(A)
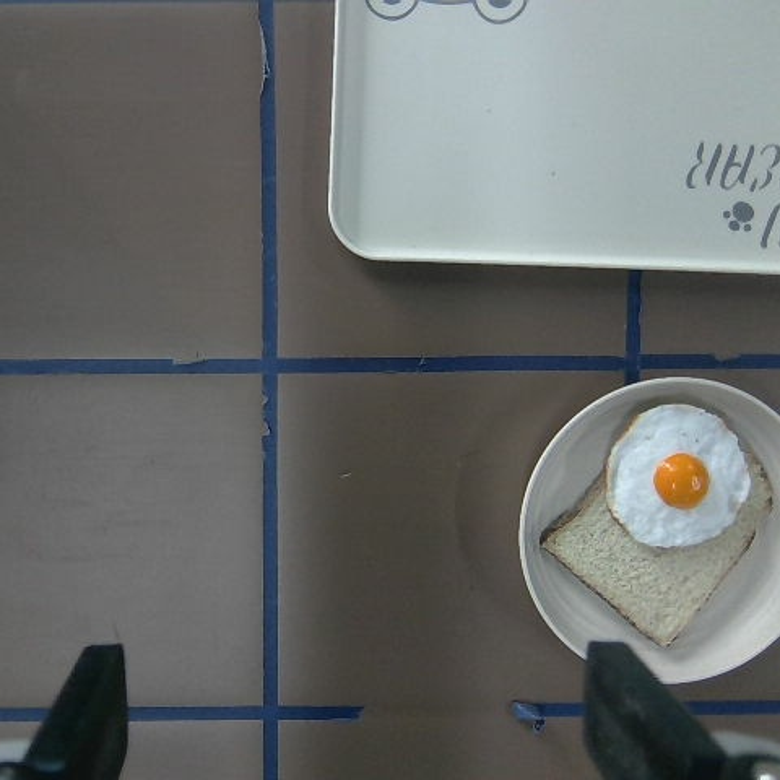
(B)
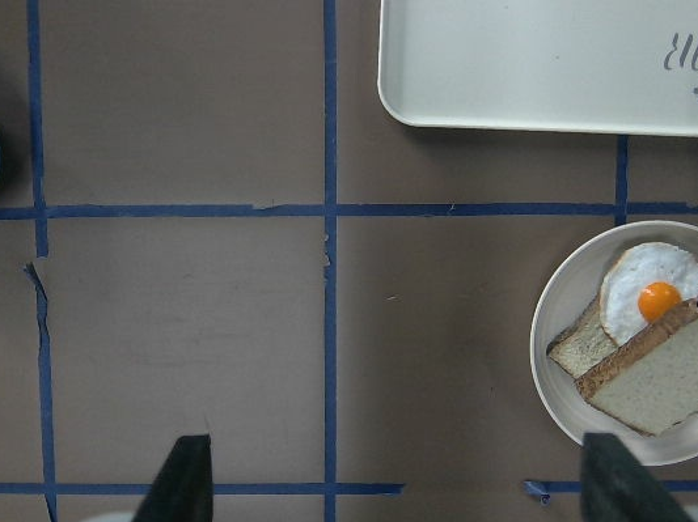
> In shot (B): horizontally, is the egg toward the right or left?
right
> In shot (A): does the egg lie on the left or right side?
right
